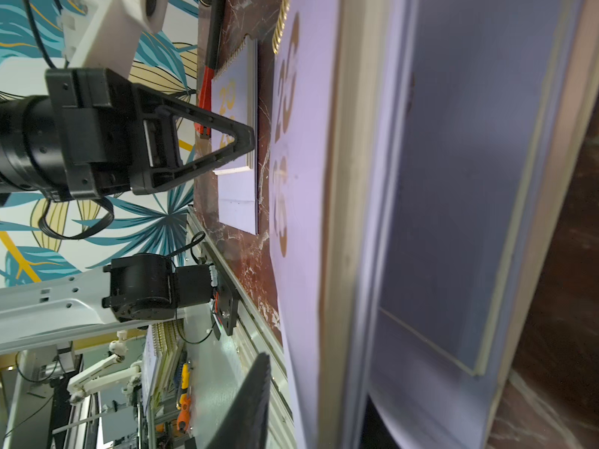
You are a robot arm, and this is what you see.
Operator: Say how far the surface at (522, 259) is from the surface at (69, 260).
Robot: Measured in 3D, the distance from the surface at (522, 259) to the surface at (69, 260) is 79.6 cm.
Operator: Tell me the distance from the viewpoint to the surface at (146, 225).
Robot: The camera is separated from the surface at (146, 225) by 65.2 cm.
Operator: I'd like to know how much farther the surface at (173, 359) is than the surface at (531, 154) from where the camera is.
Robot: In this image, the surface at (173, 359) is behind the surface at (531, 154) by roughly 61.3 cm.
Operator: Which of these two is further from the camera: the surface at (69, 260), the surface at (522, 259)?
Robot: Between the surface at (69, 260) and the surface at (522, 259), the one lying at greater depth is the surface at (69, 260).
